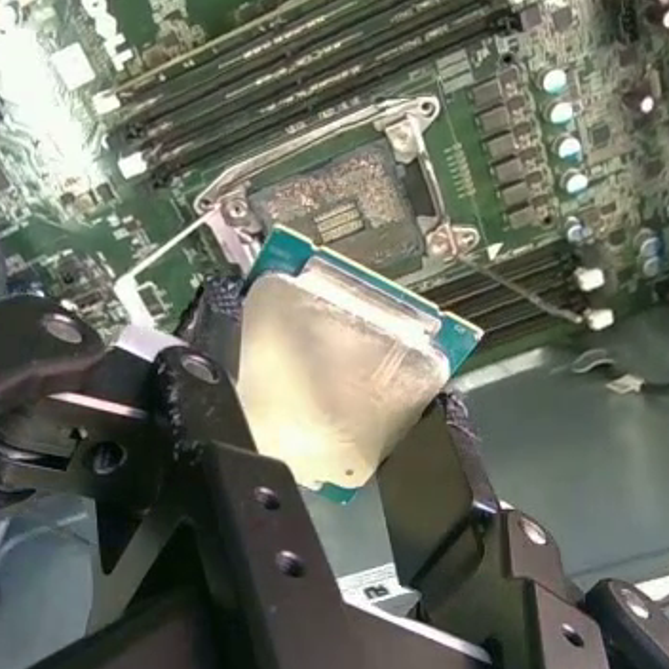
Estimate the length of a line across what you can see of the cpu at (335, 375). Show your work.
Physical size ≈ 4.0 cm
Edge pixels: (240, 325), (416, 419)
Apparent size = √((416 − 240)² + (419 − 325)²) = 200 px
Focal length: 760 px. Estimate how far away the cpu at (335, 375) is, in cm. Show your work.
Depth = focal length × physical size ÷ apparent size = 760 × 4.0 ÷ 200 = 15.2 cm
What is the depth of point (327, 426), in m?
0.153
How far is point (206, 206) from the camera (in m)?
0.306
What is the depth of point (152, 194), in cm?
30.5
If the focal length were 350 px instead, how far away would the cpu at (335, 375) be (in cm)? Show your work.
Depth = focal length × physical size ÷ apparent size = 350 × 4.0 ÷ 200 = 7.0 cm
